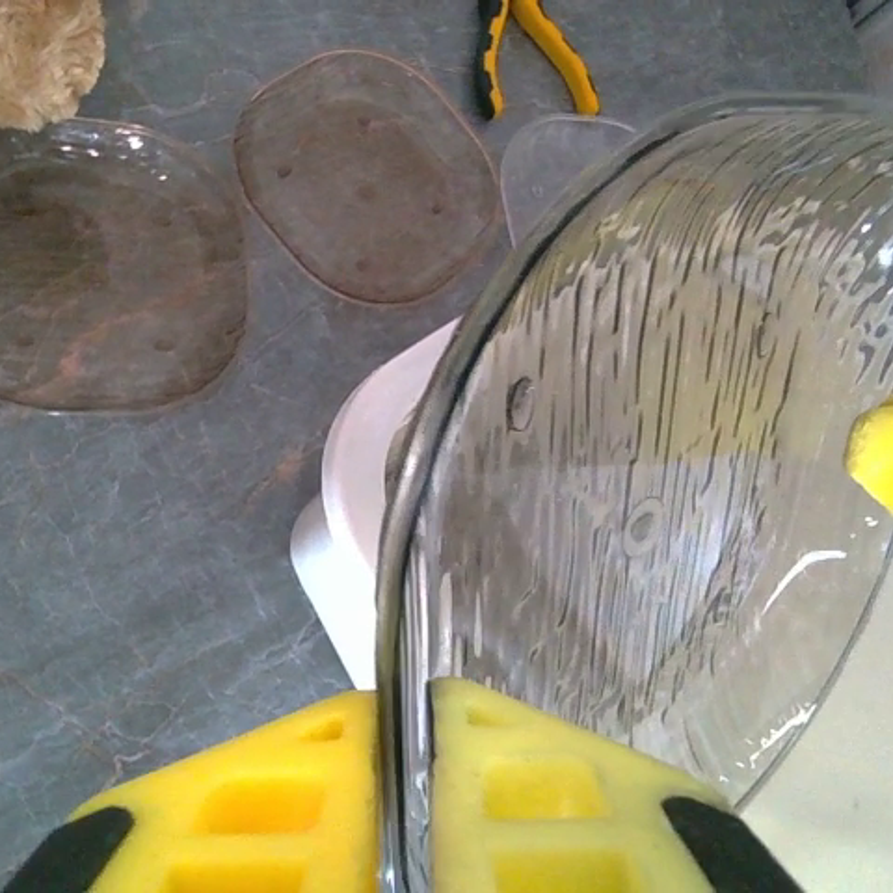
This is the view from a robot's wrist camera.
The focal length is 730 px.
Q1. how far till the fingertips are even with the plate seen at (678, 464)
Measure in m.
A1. 0.058 meters

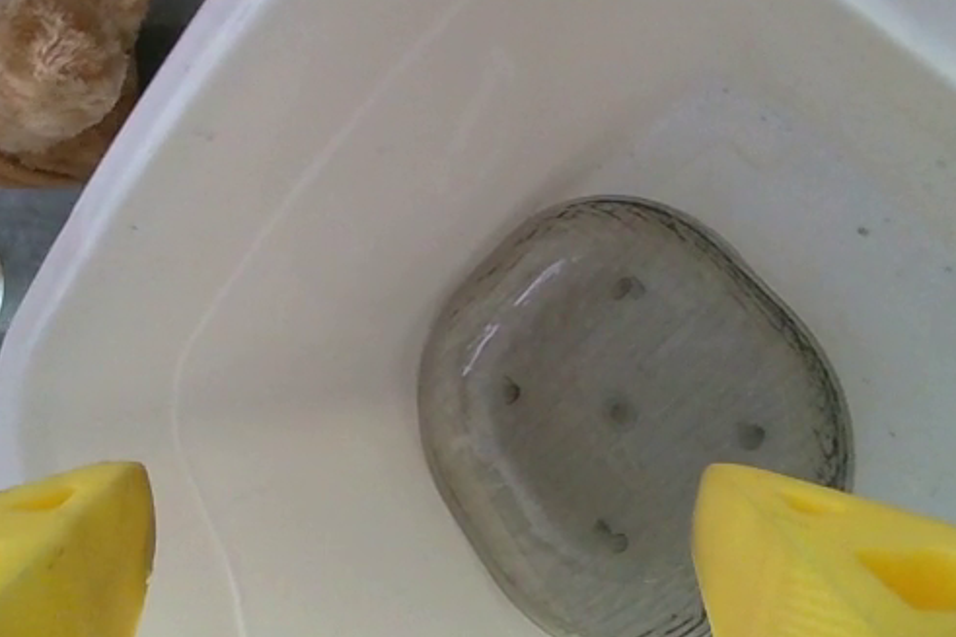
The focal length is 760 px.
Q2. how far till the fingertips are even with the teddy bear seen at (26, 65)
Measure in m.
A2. 0.264 meters

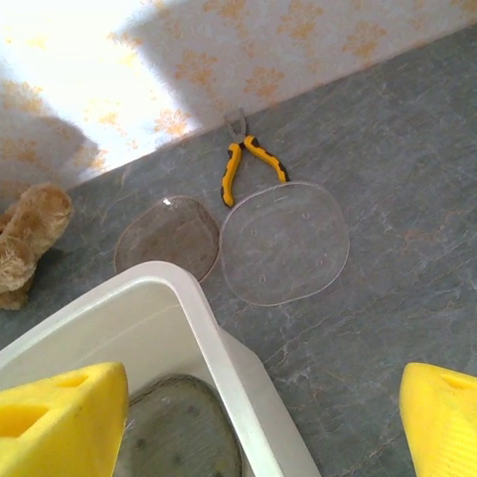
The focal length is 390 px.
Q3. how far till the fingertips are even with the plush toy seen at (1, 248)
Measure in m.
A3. 0.313 meters

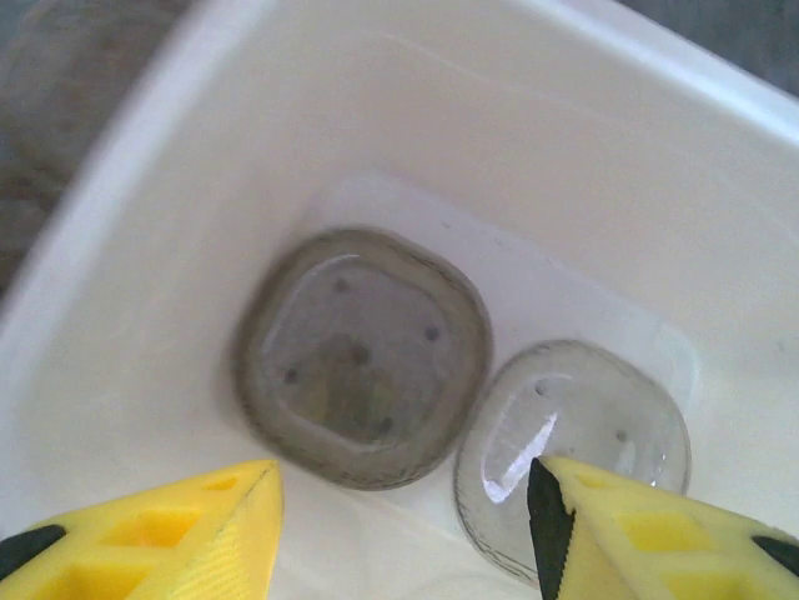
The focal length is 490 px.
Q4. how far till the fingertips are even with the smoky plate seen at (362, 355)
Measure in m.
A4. 0.191 meters

